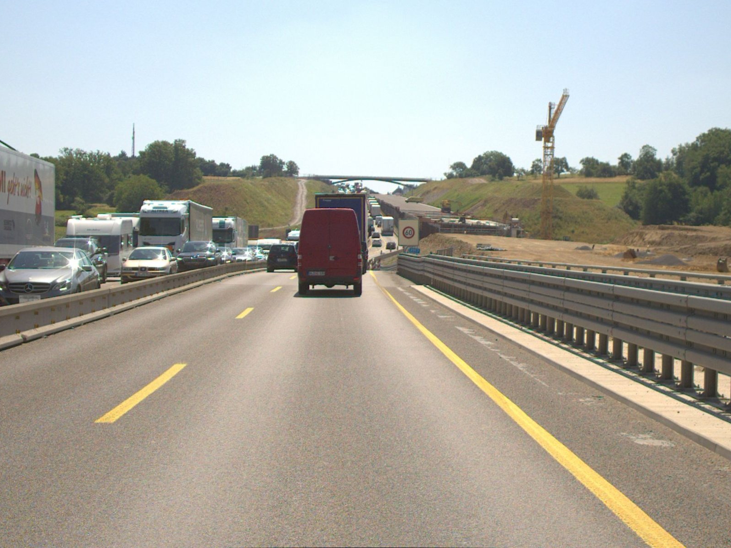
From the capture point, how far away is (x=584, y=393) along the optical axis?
55.1ft

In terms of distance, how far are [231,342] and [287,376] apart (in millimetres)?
6231

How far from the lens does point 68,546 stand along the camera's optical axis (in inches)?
317

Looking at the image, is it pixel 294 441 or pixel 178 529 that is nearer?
pixel 178 529

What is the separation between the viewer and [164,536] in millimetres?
8332

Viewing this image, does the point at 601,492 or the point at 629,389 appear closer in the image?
the point at 601,492

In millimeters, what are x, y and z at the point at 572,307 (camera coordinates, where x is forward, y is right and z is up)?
(23995, 3166, -501)

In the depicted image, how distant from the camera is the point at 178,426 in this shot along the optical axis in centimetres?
1342

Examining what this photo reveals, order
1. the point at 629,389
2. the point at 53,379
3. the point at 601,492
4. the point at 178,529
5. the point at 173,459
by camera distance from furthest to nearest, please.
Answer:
the point at 53,379
the point at 629,389
the point at 173,459
the point at 601,492
the point at 178,529

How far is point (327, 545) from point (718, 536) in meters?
2.15

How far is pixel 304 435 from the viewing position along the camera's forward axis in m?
12.8

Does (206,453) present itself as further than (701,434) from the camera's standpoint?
No

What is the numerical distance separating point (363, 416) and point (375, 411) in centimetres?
49

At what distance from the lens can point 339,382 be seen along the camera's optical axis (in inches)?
702

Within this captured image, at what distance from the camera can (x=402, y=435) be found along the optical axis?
12.9 metres

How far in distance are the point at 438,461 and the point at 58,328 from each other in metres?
15.5

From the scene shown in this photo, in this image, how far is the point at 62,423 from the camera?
13467 millimetres

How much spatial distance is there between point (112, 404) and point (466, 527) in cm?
701

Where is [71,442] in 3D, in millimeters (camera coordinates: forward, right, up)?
(12318, -2313, -1322)

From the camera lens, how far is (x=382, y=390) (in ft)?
55.6

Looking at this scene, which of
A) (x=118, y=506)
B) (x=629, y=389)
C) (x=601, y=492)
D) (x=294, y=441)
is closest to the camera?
(x=118, y=506)

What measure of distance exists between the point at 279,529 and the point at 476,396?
7.83 m

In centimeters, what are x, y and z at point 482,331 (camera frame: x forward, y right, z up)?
(2847, 212, -104)
